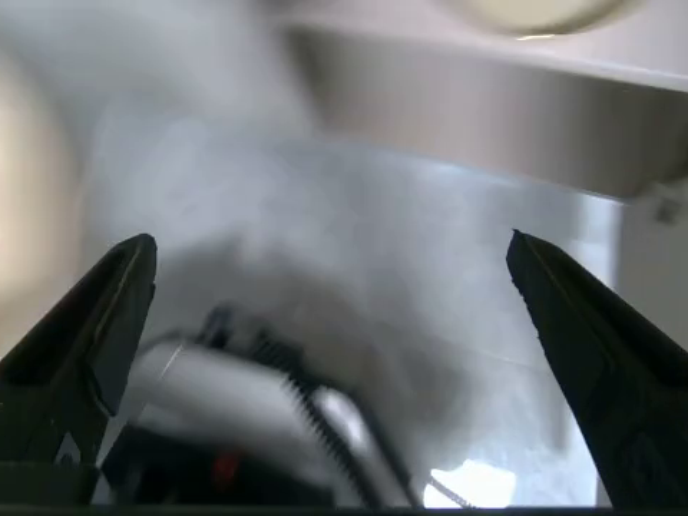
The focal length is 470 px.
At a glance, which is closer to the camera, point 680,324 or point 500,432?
point 680,324

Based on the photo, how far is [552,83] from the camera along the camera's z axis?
1.946ft

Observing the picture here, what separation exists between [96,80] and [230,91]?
8.34 inches

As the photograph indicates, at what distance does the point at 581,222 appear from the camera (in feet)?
2.36

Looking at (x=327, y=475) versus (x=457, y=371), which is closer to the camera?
(x=327, y=475)

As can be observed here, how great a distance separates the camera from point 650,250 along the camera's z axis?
539mm

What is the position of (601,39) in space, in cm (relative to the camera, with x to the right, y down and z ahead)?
(18.1, -15.5, 34.7)

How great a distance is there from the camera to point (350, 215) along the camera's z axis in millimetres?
755

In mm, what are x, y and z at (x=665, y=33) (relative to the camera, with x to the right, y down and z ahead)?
(219, -154, 340)

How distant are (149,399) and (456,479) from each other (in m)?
0.46

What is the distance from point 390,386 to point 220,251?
35.4cm

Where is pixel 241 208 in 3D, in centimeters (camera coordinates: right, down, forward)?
(-17.3, -8.3, 77.5)

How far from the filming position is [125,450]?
0.55 metres

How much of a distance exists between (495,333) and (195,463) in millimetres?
457

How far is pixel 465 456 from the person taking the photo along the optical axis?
28.04 inches

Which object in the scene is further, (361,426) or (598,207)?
(598,207)

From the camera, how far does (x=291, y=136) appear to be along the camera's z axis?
0.71m

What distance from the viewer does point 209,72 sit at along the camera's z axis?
501 millimetres

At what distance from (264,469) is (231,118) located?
0.49 meters

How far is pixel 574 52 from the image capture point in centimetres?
34.9

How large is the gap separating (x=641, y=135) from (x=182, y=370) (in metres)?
0.60
